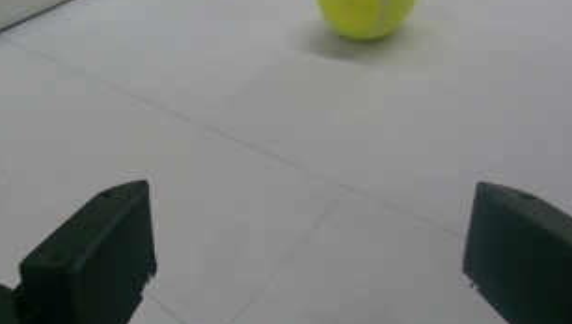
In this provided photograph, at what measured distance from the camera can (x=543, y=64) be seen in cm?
24.7

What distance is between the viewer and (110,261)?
0.242ft

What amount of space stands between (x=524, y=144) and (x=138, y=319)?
19.2cm

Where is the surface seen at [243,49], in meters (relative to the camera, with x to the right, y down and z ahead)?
(-0.032, -0.084, 0.308)

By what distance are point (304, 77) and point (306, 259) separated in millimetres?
140

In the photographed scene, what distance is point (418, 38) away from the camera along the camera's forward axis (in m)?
0.287

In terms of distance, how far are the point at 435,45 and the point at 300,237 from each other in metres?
0.178

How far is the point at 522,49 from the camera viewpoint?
0.261m

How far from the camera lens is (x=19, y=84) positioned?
31.0 cm

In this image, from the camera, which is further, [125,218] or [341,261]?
[341,261]

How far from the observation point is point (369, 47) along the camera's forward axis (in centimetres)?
28.5

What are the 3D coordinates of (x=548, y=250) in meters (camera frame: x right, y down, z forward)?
(0.047, 0.016, 0.074)

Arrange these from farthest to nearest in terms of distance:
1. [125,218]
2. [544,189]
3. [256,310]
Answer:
1. [544,189]
2. [256,310]
3. [125,218]

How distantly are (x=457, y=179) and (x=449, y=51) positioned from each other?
0.118 m

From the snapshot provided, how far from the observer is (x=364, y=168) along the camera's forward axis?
7.84 inches

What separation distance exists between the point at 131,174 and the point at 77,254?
160 mm

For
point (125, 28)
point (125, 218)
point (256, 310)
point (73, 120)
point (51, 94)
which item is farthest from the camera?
point (125, 28)

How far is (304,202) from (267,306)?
5.4cm

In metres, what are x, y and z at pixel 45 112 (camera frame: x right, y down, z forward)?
(-0.166, -0.034, 0.275)

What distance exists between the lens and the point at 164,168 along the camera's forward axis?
0.217 metres

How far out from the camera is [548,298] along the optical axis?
74mm
